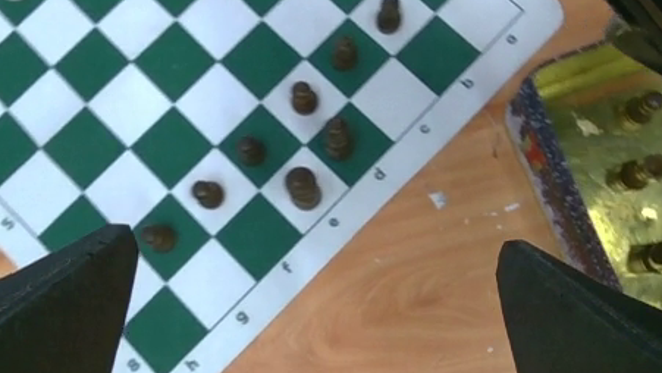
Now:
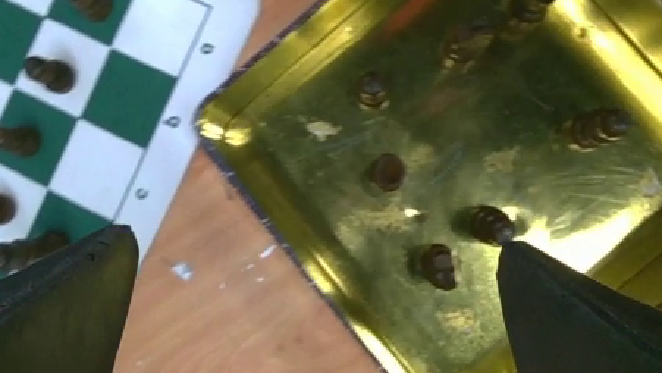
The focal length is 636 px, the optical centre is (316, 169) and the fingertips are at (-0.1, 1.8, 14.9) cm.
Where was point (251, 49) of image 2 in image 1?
[547, 51]
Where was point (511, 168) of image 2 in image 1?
out of view
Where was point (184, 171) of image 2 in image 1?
[465, 123]
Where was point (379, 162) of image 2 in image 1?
[626, 166]
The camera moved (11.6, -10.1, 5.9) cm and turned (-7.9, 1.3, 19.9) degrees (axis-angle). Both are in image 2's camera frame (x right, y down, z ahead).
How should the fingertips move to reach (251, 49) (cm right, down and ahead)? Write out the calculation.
In image 1: (547, 51)
Lens distortion: small
Without the rotation = (547, 51) rotated by (7.9, -1.3, -19.9) degrees = (470, -113)
Parallax in x = 470 − 251 = 219 px
Pixels from centre = 470 − 316 = 154 px
Depth = (focal length × move right − pixels from centre × move ahead) / parallax = (636 × 11.6 − 154 × 5.9) / 219 = (7377.6 − 908.6) / 219 = 6469 / 219 = 29.5 cm
Right of the camera = (x − centre x) × depth / focal length = (251 − 316) × 29.5 / 636 = -3.0 cm
Down from the camera = (y − centre y) × depth / focal length = (49 − 169) × 29.5 / 636 = -5.6 cm
Offset = (right, down, depth) − fingertips = (-3.0, -5.6, 29.5) − (-0.1, 1.8, 14.9) = (-2.9, -7.4, 14.6) cm
Between the fingers? no
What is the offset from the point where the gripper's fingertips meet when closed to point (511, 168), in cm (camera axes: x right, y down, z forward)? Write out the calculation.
In image 1: out of view, so can't triangulate
Estimated depth ≈ 28.2 cm
Right of the camera = (x − centre x) × depth / focal length = (511 − 316) × 28.2 / 636 = 8.6 cm
Down from the camera = (y − centre y) × depth / focal length = (168 − 169) × 28.2 / 636 = 0.0 cm
Offset = (right, down, depth) − fingertips = (8.6, 0.0, 28.2) − (-0.1, 1.8, 14.9) = (8.7, -1.8, 13.3) cm
Between the fingers? no
